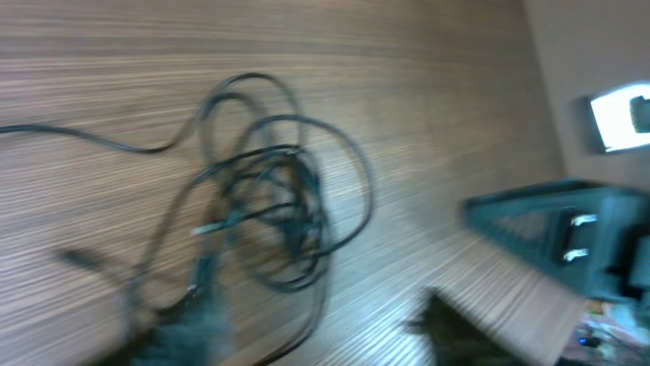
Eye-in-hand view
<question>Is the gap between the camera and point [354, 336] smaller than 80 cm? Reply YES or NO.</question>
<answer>YES.</answer>
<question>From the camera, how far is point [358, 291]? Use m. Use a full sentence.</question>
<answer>The depth of point [358, 291] is 0.328 m.</answer>
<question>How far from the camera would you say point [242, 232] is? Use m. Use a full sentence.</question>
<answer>The depth of point [242, 232] is 0.264 m.</answer>
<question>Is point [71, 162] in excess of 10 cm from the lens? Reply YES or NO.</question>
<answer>YES.</answer>
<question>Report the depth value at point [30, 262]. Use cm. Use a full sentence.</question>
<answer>The z-distance from the camera to point [30, 262] is 18.7 cm.</answer>
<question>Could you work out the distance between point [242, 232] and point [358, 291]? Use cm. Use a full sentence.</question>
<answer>The Euclidean distance from point [242, 232] to point [358, 291] measures 13.6 cm.</answer>
